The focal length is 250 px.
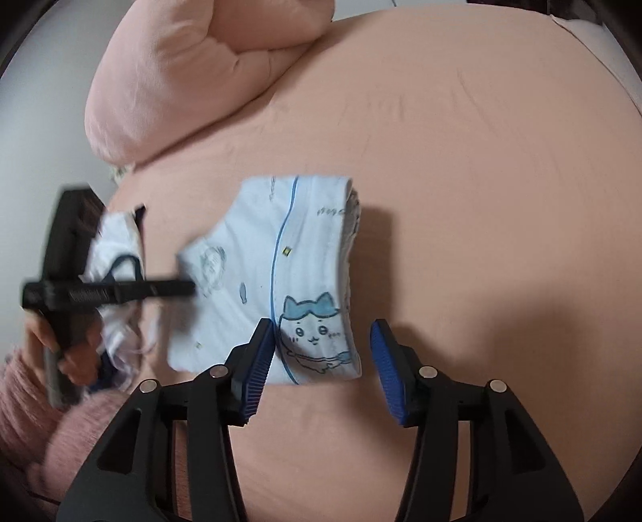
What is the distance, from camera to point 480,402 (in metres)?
0.061
